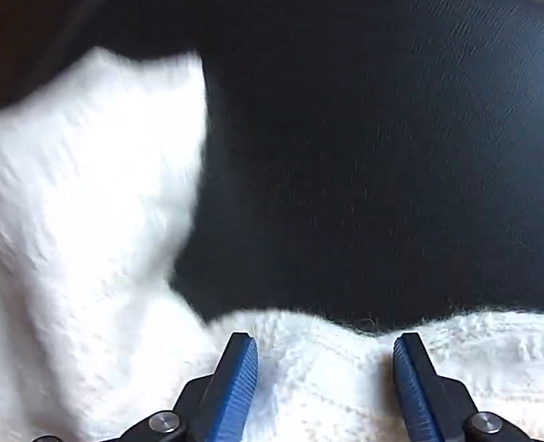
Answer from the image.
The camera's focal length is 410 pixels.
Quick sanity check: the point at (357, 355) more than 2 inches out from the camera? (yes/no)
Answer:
Yes
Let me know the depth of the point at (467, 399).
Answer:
About 3.1 inches.
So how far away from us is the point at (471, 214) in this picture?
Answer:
I'd say 5.7 inches.
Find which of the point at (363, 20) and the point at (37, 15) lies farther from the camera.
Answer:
My answer is the point at (37, 15).
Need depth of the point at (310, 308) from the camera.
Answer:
I'd say 6.2 inches.
